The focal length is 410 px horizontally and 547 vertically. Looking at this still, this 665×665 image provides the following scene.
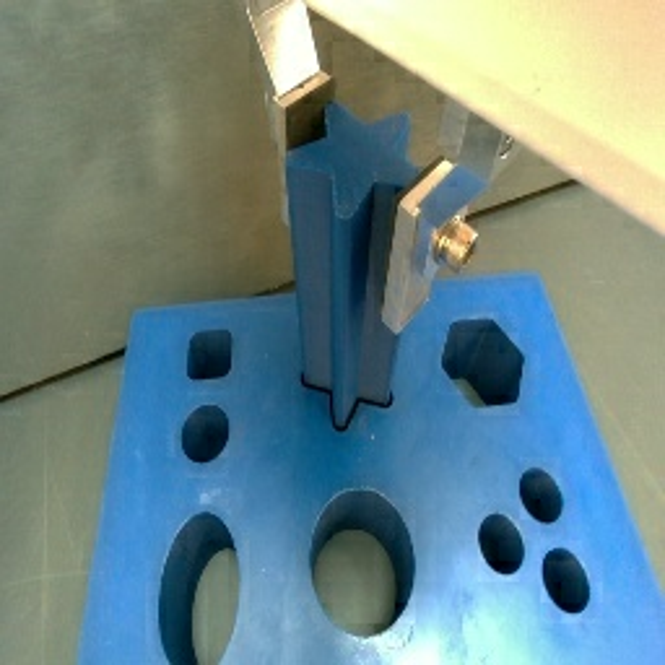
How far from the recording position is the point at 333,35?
262mm

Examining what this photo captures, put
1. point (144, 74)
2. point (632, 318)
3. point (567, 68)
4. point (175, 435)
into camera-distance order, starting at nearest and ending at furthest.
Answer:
1. point (567, 68)
2. point (175, 435)
3. point (144, 74)
4. point (632, 318)

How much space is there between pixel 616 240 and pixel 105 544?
0.37 meters

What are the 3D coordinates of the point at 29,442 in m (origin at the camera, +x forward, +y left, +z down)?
(0.239, 0.175, 0.048)

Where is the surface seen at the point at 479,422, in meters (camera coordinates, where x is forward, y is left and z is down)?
(0.194, -0.074, 0.031)

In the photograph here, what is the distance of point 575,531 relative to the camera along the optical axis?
170 mm

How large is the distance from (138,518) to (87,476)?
0.272 feet

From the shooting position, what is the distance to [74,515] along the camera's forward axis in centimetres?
22.1

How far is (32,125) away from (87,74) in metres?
0.04

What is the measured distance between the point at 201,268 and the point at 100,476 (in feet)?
0.36

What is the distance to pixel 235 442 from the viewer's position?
186mm

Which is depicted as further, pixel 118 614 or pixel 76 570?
pixel 76 570

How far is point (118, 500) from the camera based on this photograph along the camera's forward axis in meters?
0.17

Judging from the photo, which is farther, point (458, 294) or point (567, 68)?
point (458, 294)

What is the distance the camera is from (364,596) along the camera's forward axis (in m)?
0.20

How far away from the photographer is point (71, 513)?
22.2cm

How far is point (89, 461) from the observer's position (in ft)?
0.77

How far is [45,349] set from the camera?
0.25 meters

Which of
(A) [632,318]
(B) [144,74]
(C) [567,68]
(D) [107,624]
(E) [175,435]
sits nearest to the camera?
(C) [567,68]

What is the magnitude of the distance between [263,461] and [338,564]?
0.06 m

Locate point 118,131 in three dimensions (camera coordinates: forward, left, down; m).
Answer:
(0.240, 0.123, -0.091)

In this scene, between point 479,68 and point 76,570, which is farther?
point 76,570

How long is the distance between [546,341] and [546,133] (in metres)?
0.17
